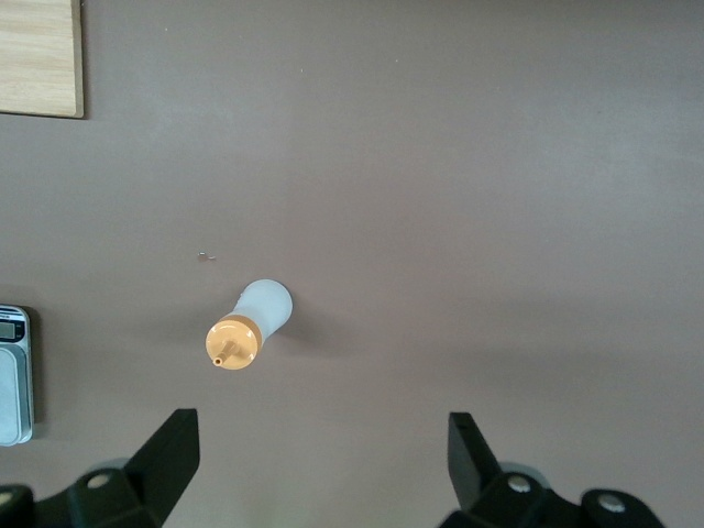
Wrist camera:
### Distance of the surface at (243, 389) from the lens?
0.609m

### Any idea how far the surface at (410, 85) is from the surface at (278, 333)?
0.371m

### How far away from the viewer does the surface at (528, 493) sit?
0.100m

